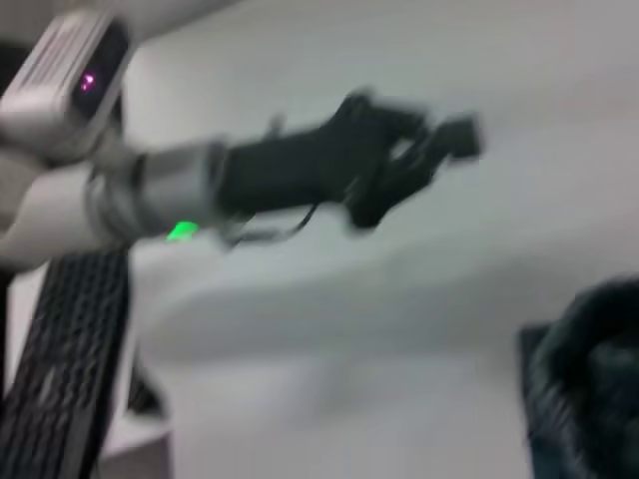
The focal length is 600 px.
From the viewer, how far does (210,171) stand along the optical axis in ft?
0.969

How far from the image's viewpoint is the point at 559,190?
0.399m

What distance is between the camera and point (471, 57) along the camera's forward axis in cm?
49.2

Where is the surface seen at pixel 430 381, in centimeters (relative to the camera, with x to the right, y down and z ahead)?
(6.2, 8.4, 36.0)

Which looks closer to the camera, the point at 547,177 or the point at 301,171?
the point at 301,171

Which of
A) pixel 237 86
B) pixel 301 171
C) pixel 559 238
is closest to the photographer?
pixel 301 171

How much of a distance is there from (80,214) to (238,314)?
0.161 m

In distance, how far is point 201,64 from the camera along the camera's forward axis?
60.8 cm

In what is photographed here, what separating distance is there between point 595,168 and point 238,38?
0.372 meters

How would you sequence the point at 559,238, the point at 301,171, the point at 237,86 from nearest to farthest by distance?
the point at 301,171
the point at 559,238
the point at 237,86

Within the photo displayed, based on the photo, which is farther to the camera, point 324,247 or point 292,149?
point 324,247

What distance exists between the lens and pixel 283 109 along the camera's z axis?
0.533 m

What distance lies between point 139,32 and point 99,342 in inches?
15.02

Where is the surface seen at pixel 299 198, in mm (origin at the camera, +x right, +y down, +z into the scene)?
(-13, -21, 291)

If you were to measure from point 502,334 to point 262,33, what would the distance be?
0.394 m

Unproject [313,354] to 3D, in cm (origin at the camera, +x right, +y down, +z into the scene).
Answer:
(-0.9, 7.5, 39.6)

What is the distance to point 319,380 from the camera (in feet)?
1.262

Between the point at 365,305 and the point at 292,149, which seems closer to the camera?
the point at 292,149

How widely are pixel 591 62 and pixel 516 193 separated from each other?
0.126 m

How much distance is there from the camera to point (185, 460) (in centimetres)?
38.7

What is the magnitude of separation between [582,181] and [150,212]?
273mm

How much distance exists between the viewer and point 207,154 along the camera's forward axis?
29.9cm

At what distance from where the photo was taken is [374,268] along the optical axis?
1.359 ft
